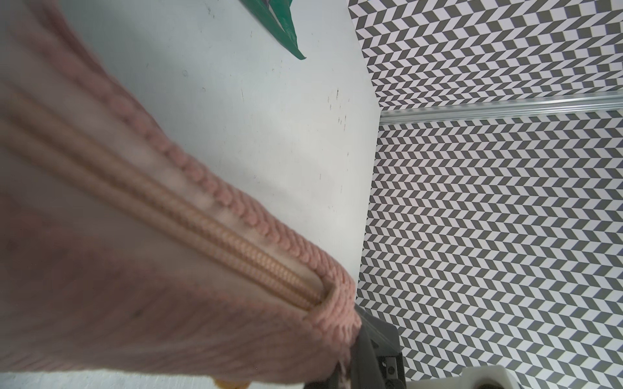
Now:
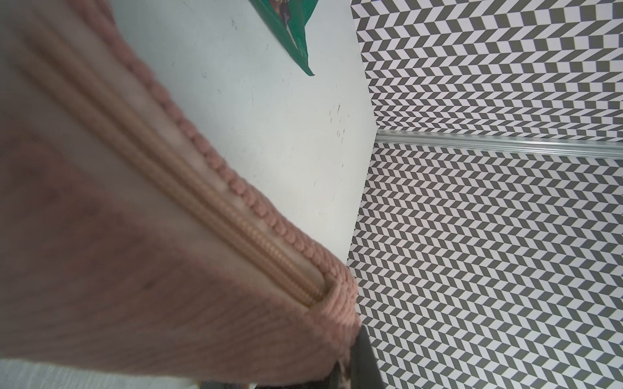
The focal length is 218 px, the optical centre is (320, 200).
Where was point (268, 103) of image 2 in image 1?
[260, 97]
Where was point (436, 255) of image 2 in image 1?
[455, 235]
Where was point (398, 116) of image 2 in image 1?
[402, 93]
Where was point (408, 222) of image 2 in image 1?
[422, 205]
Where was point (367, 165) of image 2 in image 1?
[373, 150]
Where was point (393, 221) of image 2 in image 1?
[406, 205]
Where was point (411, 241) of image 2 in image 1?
[426, 224]
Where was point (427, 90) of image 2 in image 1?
[431, 60]
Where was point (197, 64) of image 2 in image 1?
[174, 62]
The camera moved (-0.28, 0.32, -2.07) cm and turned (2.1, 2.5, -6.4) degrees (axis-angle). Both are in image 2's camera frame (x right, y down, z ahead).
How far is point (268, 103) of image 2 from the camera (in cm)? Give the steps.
In image 1: (260, 97)
Lens distortion: small
Without the rotation = (260, 97) rotated by (-2.1, -2.5, 6.4) degrees = (262, 99)
Shift in x = 262 - 268 = -6 px, too small to triangulate
Depth ≈ 28.7 cm
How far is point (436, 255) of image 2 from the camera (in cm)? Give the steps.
In image 1: (455, 235)
Lens distortion: small
Without the rotation = (455, 235) rotated by (-2.1, -2.5, 6.4) degrees = (438, 256)
Shift in x = 438 - 436 = 2 px, too small to triangulate
Depth ≈ 72.6 cm
